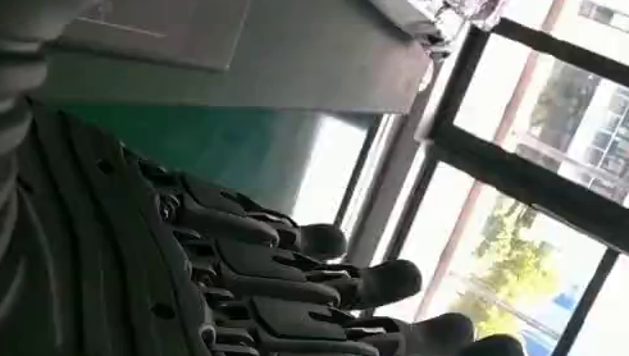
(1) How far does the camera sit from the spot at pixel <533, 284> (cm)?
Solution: around 246.8 centimetres
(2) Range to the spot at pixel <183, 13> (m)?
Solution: around 0.313 metres
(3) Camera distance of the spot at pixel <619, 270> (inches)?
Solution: around 88.3 inches
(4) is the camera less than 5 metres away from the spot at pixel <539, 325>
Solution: yes
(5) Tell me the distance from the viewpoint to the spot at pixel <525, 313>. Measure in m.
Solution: around 2.501 metres
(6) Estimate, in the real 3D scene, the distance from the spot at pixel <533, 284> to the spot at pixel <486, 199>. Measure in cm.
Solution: around 45.2 centimetres
